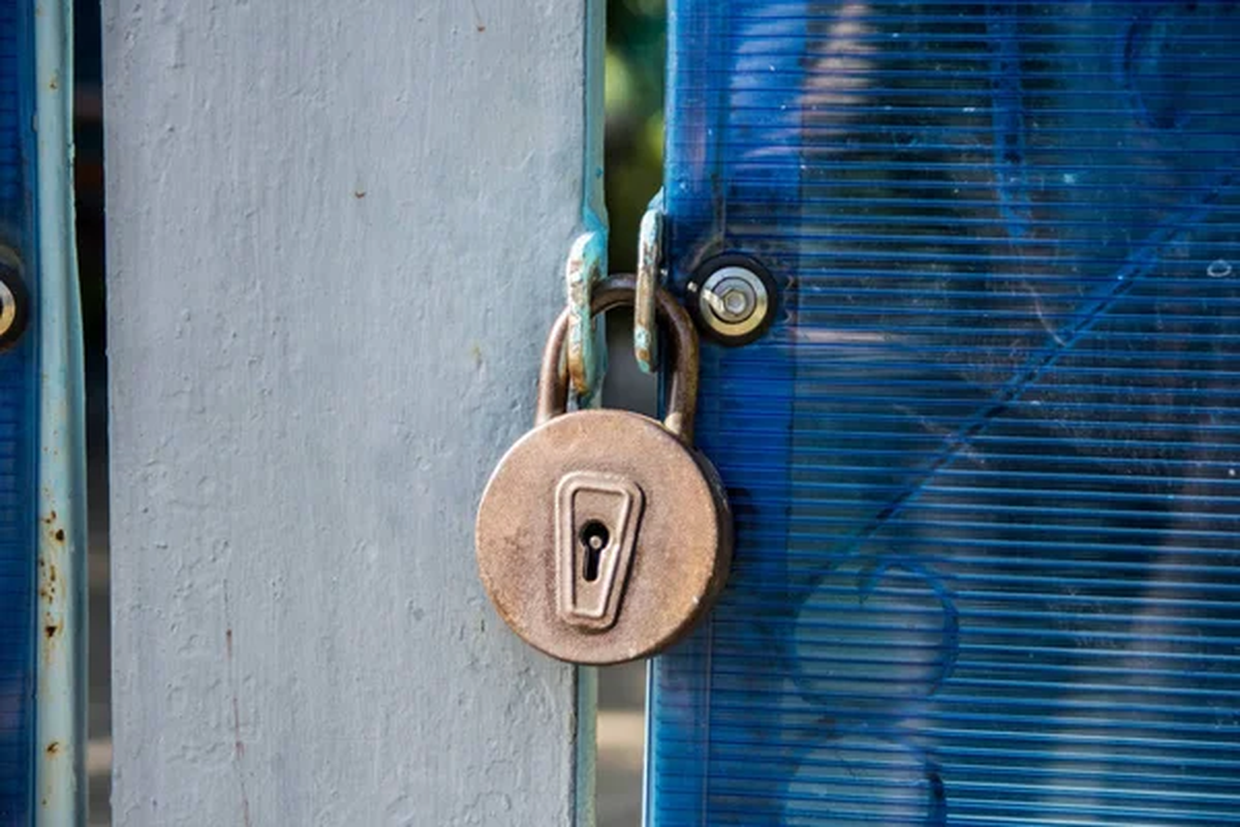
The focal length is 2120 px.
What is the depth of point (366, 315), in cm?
47.2
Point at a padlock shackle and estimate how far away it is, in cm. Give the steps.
Pixel: (678, 358)
Edge pixels: (544, 358), (697, 356)
Size in the image = √((697 - 544)² + (358 - 356)²) = 153 px
Actual size ≈ 3.3 cm
Depth = focal length · actual size / size in the image = 2120 · 3.3 / 153 = 45.7 cm
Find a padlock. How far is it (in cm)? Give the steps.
Pixel: (608, 515)
Edge pixels: (583, 660), (633, 284)
Size in the image = √((633 - 583)² + (660 - 284)²) = 379 px
Actual size ≈ 8.0 cm
Depth = focal length · actual size / size in the image = 2120 · 8.0 / 379 = 44.7 cm
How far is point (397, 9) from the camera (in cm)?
46.6
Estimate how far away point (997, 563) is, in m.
0.46
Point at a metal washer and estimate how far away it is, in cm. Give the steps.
Pixel: (732, 298)
Edge pixels: (718, 257), (749, 342)
Size in the image = √((749 - 718)² + (342 - 257)²) = 90 px
Actual size ≈ 1.9 cm
Depth = focal length · actual size / size in the image = 2120 · 1.9 / 90 = 44.8 cm
